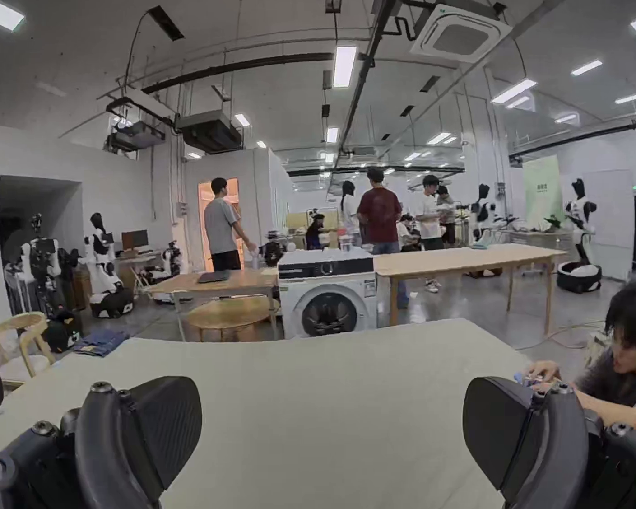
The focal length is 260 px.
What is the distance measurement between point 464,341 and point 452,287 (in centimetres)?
295.2

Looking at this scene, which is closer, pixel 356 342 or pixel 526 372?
pixel 526 372

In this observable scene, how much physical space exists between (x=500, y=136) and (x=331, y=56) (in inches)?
189.53

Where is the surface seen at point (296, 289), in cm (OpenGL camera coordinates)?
(-13.0, -20.9, -151.7)

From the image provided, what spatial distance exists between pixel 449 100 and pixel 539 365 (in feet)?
24.950

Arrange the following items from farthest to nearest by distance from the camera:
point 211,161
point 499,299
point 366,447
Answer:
point 211,161
point 499,299
point 366,447

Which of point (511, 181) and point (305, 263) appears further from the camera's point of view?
point (511, 181)

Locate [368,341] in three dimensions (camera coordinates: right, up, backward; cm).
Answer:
(21.0, -36.7, -103.2)

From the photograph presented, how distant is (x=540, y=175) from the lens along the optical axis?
11.184 feet

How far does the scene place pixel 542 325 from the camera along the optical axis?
1.774 metres

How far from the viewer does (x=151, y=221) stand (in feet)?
17.925

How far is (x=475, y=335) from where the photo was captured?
2.999ft

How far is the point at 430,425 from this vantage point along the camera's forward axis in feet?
1.648

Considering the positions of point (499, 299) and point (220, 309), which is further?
point (499, 299)

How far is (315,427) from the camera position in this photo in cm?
55.8

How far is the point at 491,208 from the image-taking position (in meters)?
3.482

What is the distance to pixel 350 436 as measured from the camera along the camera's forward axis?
51.5 cm

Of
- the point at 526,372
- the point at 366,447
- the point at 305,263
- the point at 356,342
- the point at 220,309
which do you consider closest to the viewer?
the point at 366,447

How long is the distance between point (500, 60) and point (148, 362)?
26.108 ft

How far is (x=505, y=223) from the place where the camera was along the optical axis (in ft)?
11.441

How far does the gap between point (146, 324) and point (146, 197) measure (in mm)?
4092

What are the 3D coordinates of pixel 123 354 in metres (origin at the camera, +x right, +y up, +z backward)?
(-0.906, -0.453, -0.907)

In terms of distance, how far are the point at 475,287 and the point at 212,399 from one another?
372.7 cm
